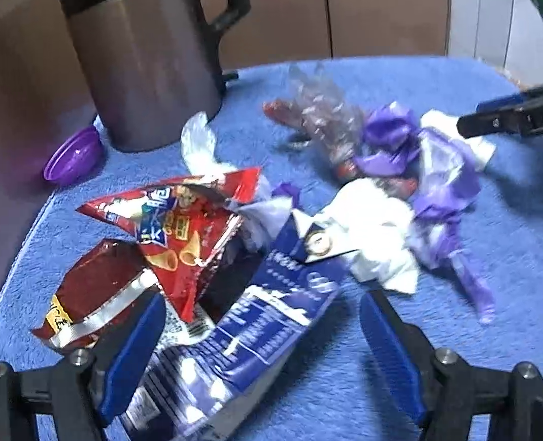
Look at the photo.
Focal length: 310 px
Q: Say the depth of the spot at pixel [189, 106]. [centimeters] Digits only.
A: 30.4
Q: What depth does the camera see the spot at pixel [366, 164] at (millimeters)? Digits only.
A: 191
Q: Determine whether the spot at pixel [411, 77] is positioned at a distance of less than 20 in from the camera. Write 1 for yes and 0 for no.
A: 1
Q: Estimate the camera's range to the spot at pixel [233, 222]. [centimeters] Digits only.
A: 14.5
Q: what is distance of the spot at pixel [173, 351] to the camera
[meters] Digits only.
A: 0.108
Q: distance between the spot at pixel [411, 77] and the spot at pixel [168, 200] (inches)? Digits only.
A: 12.7
